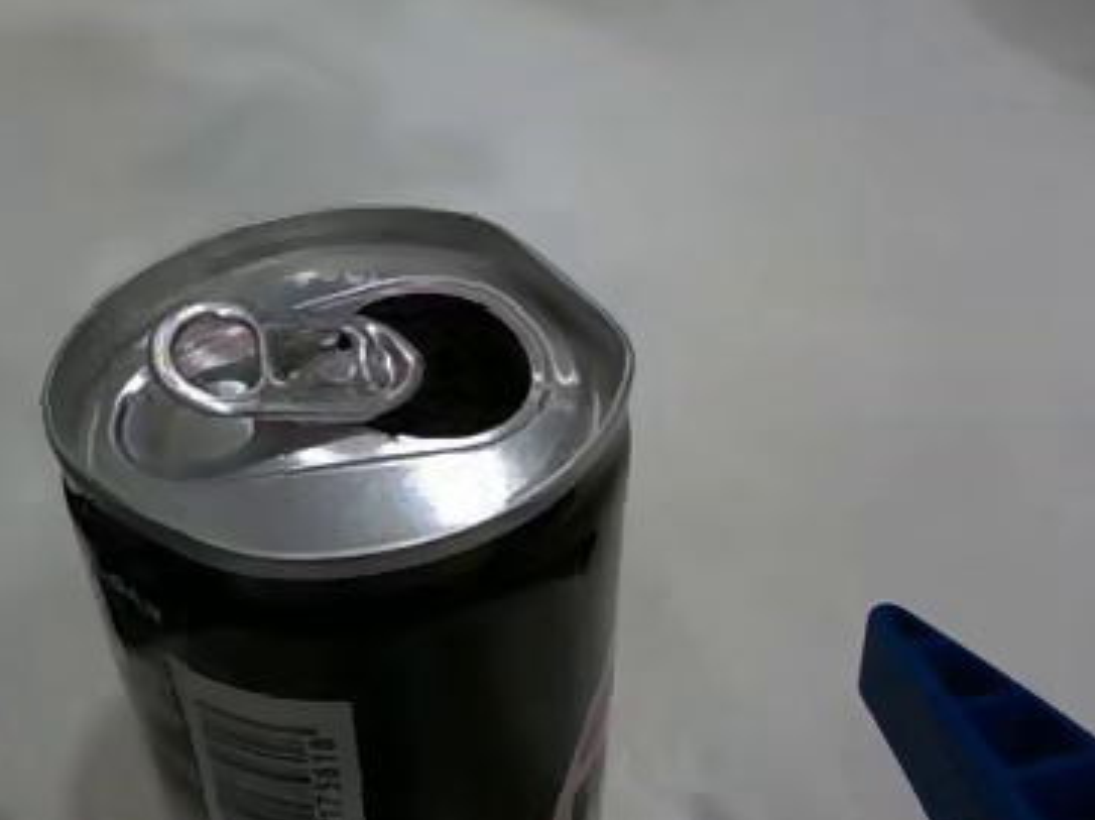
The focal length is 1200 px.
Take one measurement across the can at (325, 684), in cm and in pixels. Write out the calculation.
Actual size ≈ 4.4 cm
Edge pixels: (148, 737), (612, 599)
Apparent size = √((612 - 148)² + (737 - 599)²) = 484 px
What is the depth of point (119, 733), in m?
0.193
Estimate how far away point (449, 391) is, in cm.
10.3
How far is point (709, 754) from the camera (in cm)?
18.6
